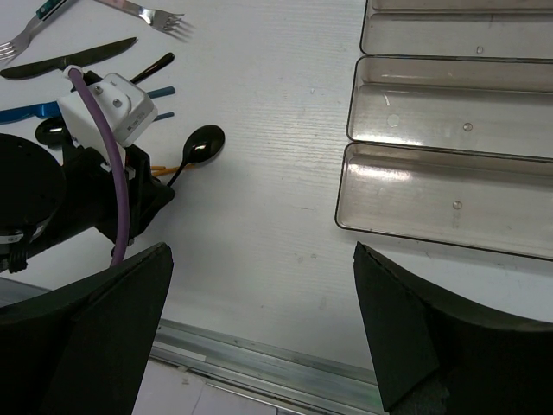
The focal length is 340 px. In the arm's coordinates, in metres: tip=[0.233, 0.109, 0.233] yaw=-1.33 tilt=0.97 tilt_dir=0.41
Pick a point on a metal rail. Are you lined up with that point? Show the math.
Metal rail: pixel (285, 367)
Spot straight below the gripper: (321, 241)
Error right in the picture ≈ -0.040 m
Error up in the picture ≈ -0.139 m
Picture right, in the arm's axes = (cos(yaw), sin(yaw)) = (cos(-1.33), sin(-1.33)) = (0.238, -0.971)
Picture up, in the arm's axes = (-sin(yaw), cos(yaw)) = (0.971, 0.238)
Move = error right · picture right + error up · picture up = -0.040 · (0.238, -0.971) + (-0.139) · (0.971, 0.238) = (-0.144, 0.006) m
New position = tip + move = (0.233, 0.109) + (-0.144, 0.006) = (0.089, 0.115) m
Distance to move = √((-0.144)² + 0.006²) = 0.144 m
Lined up (within 0.02 m)? 0.144 ≥ 0.02, so no
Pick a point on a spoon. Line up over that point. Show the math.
Spoon: pixel (205, 142)
Spot straight below the gripper: (321, 241)
Error right in the picture ≈ -0.132 m
Error up in the picture ≈ 0.113 m
Picture right, in the arm's axes = (cos(yaw), sin(yaw)) = (cos(-1.33), sin(-1.33)) = (0.238, -0.971)
Picture up, in the arm's axes = (-sin(yaw), cos(yaw)) = (0.971, 0.238)
Move = error right · picture right + error up · picture up = -0.132 · (0.238, -0.971) + 0.113 · (0.971, 0.238) = (0.078, 0.155) m
New position = tip + move = (0.233, 0.109) + (0.078, 0.155) = (0.311, 0.264) m
Distance to move = √(0.078² + 0.155²) = 0.174 m
Lined up before moving (within 0.02 m)? 0.174 ≥ 0.02, so no
